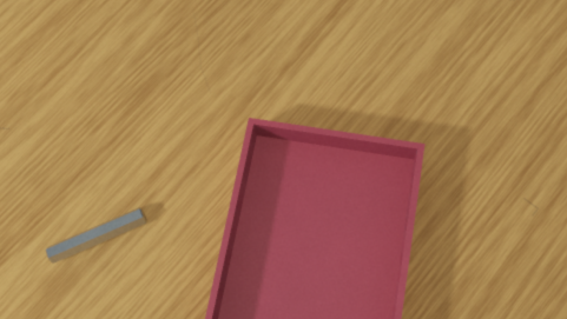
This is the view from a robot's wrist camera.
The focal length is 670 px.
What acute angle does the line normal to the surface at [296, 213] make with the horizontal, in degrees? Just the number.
90

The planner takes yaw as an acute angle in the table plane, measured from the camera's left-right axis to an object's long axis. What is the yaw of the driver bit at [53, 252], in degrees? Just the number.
23

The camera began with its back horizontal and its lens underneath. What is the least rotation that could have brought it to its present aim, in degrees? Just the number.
19

